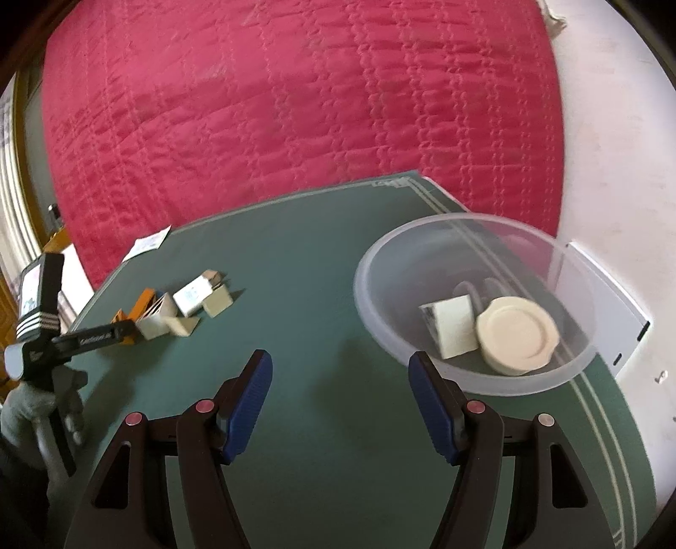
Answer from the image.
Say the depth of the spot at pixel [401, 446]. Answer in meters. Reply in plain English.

Depth: 0.132 m.

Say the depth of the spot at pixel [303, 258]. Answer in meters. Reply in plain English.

Depth: 0.326 m.

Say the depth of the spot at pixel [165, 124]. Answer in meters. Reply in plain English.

Depth: 0.448 m.

